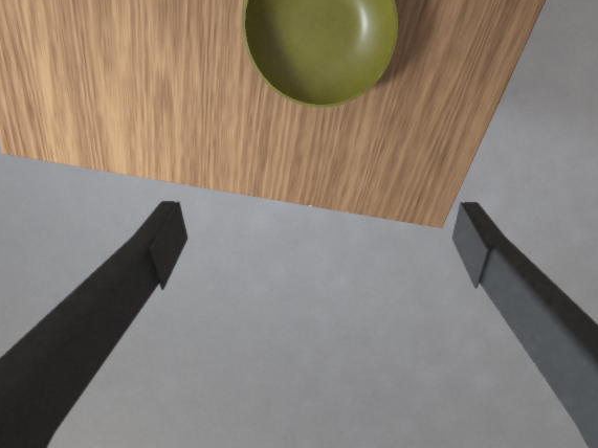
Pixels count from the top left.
> does the gripper's pointing line pass within 1 centimeter of the bowl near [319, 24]
True or false?
false
> How far forward of the tool tip is the bowl, along the tool axis?
~28.7 centimeters
> Check whether pixel [7, 5] lies right of the TCP. True or false?
false
